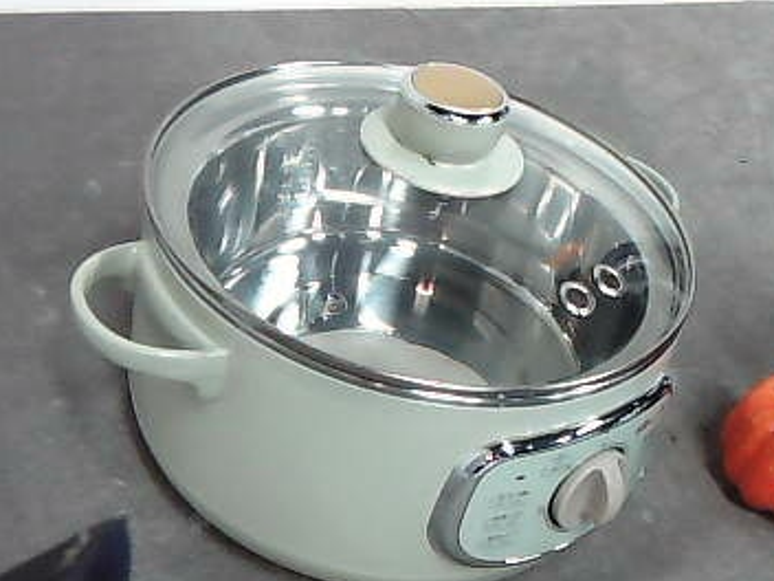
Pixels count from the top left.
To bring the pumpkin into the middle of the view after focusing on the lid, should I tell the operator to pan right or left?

right

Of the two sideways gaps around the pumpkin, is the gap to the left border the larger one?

yes

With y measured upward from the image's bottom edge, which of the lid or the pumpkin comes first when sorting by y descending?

the lid

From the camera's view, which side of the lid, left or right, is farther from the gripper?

left

